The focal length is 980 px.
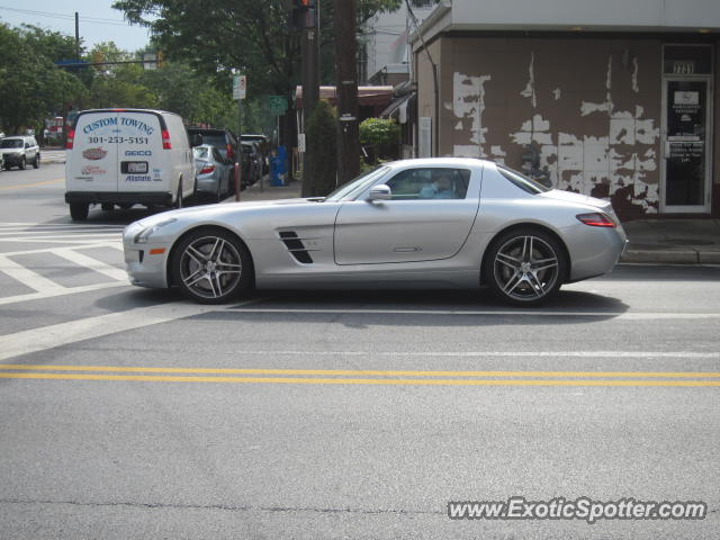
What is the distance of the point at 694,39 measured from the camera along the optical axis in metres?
16.7

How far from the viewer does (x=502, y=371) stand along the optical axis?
6.55 m

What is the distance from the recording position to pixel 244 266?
914cm

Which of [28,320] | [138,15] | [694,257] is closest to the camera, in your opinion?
[28,320]

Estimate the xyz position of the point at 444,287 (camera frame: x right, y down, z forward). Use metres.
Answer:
(0.80, 0.17, 9.27)

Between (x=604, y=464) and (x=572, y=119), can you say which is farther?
(x=572, y=119)

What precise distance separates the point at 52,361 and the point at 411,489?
347 cm

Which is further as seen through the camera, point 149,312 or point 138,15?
point 138,15

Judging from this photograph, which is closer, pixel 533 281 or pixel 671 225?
pixel 533 281

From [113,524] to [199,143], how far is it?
21775 mm

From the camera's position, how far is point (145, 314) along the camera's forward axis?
8688mm

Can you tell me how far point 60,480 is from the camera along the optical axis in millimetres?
4508

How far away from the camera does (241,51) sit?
37.0 m

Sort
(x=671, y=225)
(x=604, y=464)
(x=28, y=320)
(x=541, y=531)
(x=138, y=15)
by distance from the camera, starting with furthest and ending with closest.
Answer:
(x=138, y=15) > (x=671, y=225) > (x=28, y=320) > (x=604, y=464) > (x=541, y=531)

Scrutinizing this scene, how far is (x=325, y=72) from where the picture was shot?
133ft

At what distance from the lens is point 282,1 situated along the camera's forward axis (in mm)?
33719

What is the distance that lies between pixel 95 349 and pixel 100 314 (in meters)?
1.47

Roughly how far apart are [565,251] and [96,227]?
11.1 meters

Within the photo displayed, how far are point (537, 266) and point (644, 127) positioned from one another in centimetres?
858

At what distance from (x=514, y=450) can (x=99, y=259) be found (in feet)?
29.5

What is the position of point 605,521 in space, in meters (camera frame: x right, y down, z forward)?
(1.01, 1.03, 4.03)

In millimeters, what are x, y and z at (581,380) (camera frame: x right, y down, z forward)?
(1424, 714, 6305)

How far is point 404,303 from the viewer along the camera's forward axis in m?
9.38
